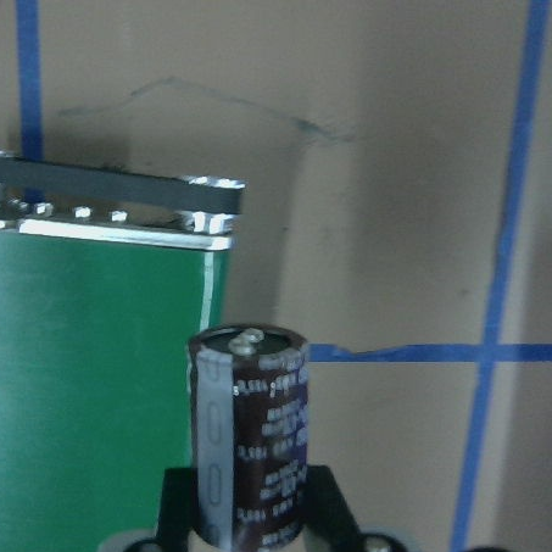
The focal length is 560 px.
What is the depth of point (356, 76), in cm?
26.6
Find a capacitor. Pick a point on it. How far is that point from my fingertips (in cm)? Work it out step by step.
Where the fingertips would meet: at (246, 500), depth ≈ 16.0 cm
Capacitor: at (247, 377), depth ≈ 12.9 cm
Ahead = object depth − fingertip depth = 12.9 − 16.0 = -3.1 cm
Right of the fingertips ≈ -0.2 cm
Down from the fingertips ≈ -4.0 cm
Total distance = √(ahead² + right² + down²) = √((-3.1)² + (-0.2)² + (-4.0)²) = 5.1 cm
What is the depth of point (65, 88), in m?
0.261
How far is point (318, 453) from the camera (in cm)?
31.3
